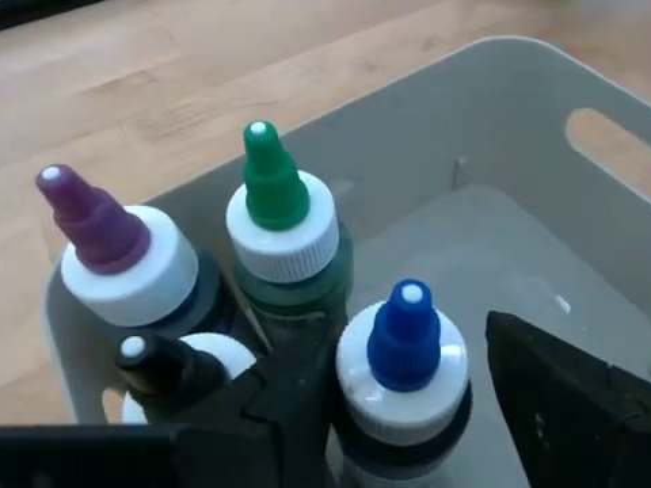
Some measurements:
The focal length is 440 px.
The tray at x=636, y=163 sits 0.232 m from the camera.
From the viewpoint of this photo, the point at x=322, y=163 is 0.162 m away.
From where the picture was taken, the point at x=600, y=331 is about 0.176 m away.
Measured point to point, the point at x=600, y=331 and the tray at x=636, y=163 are 0.116 m apart.
